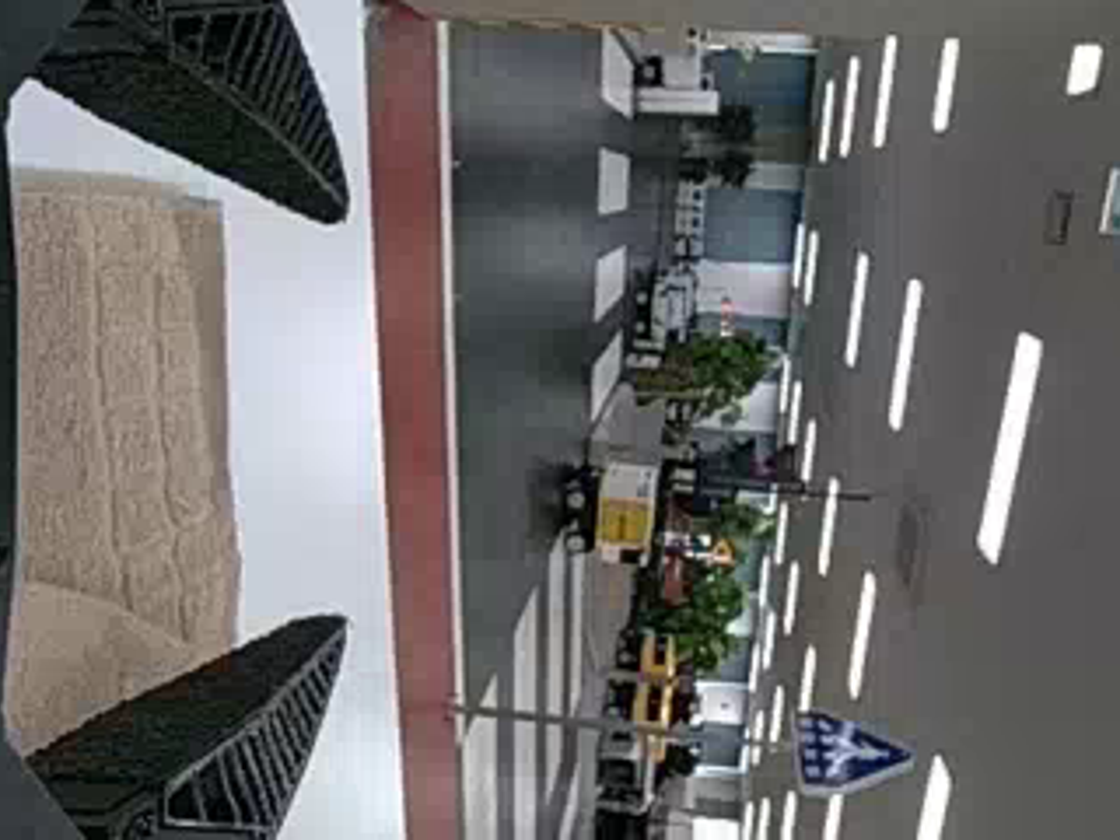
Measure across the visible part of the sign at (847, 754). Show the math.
True size ≈ 50.3 cm
Endpoints: (796, 754), (911, 754)
Size in the image = 911 - 796 = 115 px
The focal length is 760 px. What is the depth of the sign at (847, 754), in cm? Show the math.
Distance from the camera = focal length × true size / size in the image = 760 × 50.3 / 115 = 332.4 cm
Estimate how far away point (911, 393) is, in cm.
615.1
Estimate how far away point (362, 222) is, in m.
0.504
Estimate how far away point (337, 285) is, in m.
0.478
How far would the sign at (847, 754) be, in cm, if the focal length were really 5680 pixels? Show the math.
Distance from the camera = focal length × true size / size in the image = 5680 × 50.3 / 115 = 2484.4 cm
